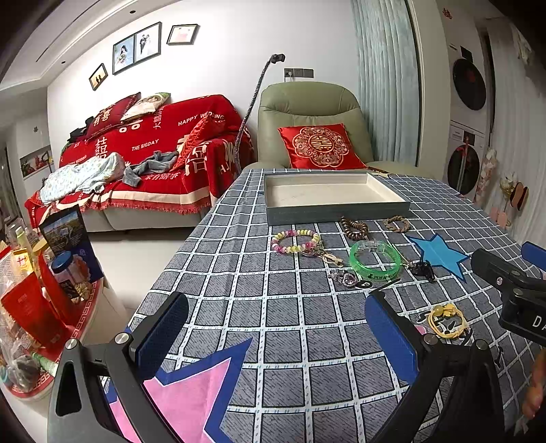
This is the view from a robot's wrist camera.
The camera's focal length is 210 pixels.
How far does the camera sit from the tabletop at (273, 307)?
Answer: ~21.8 cm
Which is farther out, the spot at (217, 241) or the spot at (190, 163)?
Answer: the spot at (190, 163)
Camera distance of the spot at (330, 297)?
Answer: ~22.4 cm
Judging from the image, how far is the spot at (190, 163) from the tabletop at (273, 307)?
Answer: ~95.9 cm
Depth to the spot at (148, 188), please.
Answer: ~106.9 cm
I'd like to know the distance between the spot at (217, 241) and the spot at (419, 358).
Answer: ~32.3 cm
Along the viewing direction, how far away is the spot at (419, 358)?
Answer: ~5.2 cm
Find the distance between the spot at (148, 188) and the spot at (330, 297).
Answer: ~122.4 cm
